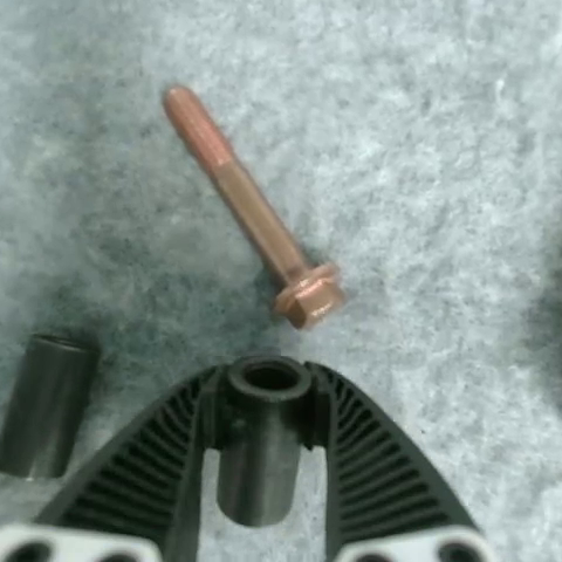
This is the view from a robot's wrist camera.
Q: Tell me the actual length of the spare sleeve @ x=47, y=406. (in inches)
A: 1.4
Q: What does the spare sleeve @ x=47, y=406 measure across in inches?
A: 0.7
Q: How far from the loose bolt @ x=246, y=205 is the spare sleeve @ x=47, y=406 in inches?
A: 2.8
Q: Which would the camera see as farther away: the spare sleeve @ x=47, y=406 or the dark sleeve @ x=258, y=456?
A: spare sleeve
